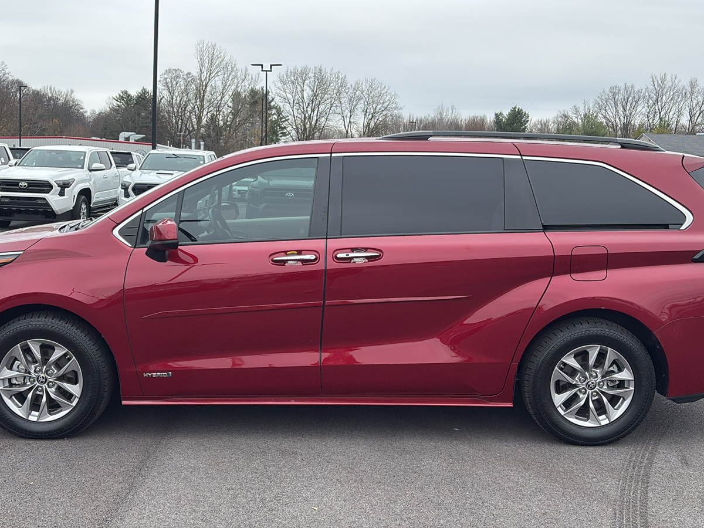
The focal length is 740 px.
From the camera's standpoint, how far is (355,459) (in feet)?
13.4

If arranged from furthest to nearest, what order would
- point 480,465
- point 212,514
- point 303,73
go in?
point 303,73, point 480,465, point 212,514

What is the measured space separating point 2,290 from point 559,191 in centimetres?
329

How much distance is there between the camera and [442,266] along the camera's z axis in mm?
4179

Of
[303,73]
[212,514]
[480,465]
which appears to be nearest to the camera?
[212,514]

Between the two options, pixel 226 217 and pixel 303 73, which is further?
pixel 303 73

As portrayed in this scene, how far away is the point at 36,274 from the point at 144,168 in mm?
15921

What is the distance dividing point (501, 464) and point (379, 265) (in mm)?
1283

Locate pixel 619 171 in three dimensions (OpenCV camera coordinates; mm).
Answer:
(1604, -554, 4443)

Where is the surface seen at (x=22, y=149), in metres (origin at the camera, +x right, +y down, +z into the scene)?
(-13.64, -4.75, 30.20)

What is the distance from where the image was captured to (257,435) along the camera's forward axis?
4.42 metres

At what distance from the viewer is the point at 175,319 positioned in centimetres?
417

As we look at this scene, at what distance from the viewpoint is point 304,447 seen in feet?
13.9

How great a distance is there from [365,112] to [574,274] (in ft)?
242

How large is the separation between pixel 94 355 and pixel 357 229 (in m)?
1.67

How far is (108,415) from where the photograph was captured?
4.73 meters

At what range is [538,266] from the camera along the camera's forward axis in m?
4.23

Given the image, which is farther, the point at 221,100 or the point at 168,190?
the point at 221,100

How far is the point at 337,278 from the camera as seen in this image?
4.14m

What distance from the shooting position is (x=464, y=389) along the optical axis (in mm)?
4319

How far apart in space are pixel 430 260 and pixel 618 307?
3.63ft

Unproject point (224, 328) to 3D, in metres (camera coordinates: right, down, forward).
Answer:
(-0.72, 0.37, 4.18)

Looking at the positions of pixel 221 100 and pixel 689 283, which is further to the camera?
pixel 221 100
